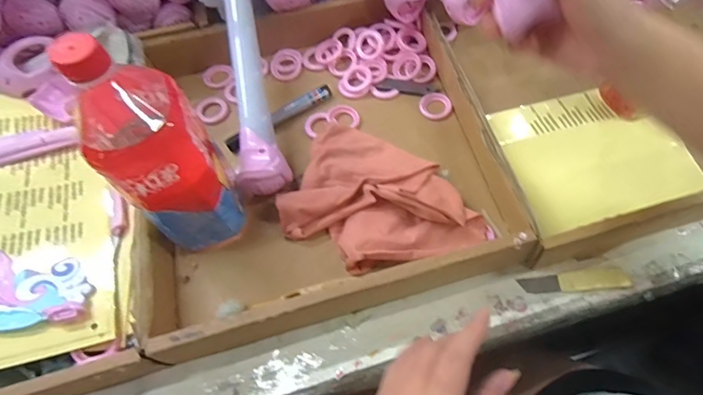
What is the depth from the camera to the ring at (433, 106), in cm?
53.5
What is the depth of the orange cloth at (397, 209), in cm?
45.7
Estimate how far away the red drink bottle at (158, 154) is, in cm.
37.9
